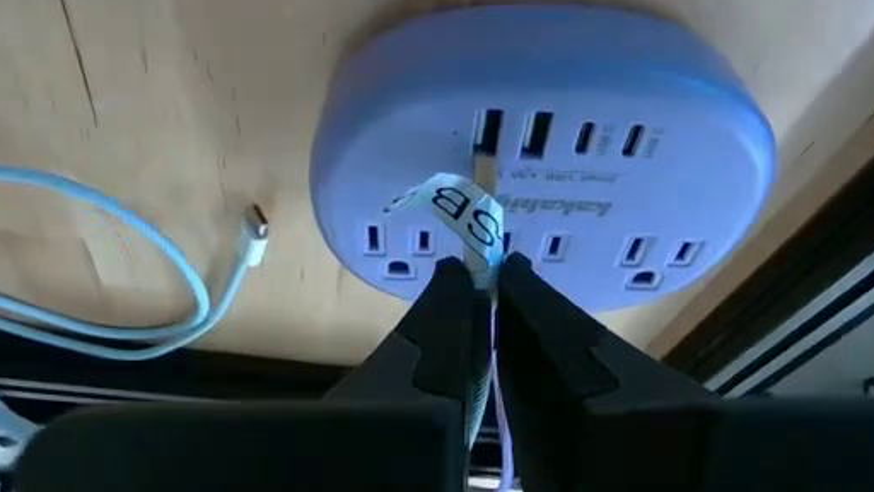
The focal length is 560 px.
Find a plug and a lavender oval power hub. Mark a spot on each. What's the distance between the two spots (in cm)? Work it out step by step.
Plug: at (485, 135), depth: about 11.3 cm
Lavender oval power hub: at (673, 105), depth: about 10.9 cm
Offset across the image: about 3.7 cm
Depth offset = 11.3 - 10.9 = 0.4 cm
Total distance = sqrt(offset across the image^2 + depth offset^2) = sqrt(3.7^2 + 0.4^2) = 3.7 cm
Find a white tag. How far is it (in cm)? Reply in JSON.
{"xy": [475, 231], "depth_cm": 10.0}
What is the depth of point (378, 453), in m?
0.035
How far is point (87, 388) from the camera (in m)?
0.226
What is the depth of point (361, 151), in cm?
11.5
